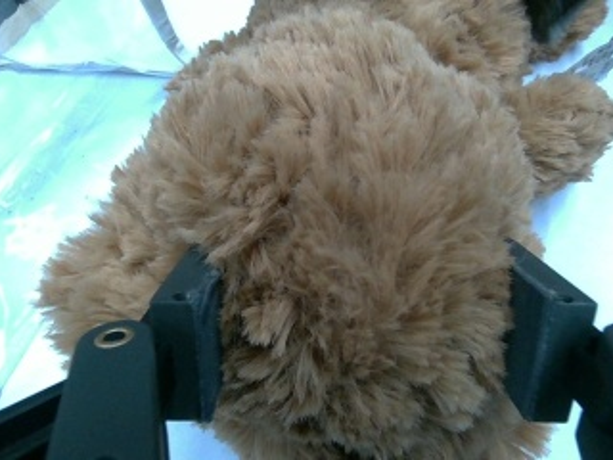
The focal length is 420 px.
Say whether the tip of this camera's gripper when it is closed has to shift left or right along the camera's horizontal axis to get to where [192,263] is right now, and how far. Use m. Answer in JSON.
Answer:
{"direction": "left", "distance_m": 0.033}

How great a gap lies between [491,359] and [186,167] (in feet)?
0.23

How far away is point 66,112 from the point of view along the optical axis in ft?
1.03

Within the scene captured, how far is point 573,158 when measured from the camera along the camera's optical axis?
167 millimetres

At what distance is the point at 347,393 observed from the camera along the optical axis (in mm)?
75

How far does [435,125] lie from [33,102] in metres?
0.35

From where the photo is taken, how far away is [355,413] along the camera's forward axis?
0.243 feet

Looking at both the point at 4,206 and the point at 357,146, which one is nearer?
the point at 357,146

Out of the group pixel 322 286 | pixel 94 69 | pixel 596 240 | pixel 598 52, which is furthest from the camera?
pixel 94 69

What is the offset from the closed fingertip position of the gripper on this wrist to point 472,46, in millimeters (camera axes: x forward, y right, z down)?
(48, 53, -79)

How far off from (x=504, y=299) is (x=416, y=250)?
0.02 metres

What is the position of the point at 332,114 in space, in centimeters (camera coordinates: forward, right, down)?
(8.5, 0.5, -2.4)

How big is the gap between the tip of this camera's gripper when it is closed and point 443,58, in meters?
0.09

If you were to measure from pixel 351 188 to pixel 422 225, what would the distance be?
0.01m

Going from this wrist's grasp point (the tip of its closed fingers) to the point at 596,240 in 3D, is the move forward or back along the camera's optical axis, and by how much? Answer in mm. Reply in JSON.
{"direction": "forward", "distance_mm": 80}

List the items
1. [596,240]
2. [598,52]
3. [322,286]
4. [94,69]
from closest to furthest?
[322,286] → [596,240] → [598,52] → [94,69]

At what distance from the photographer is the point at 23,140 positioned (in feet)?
0.99

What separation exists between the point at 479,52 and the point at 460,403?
0.458 ft

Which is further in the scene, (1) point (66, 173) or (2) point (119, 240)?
(1) point (66, 173)

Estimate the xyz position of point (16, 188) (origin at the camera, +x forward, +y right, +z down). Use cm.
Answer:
(27.8, -19.2, -2.7)

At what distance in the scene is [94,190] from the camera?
0.27 metres

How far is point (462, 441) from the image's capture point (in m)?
0.08

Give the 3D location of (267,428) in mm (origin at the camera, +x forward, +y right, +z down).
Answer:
(80, -8, 38)

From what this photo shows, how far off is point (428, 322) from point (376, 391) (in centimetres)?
1.5

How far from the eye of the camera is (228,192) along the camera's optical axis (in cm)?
8.0

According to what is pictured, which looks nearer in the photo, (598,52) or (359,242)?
(359,242)

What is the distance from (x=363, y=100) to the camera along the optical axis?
0.281 ft
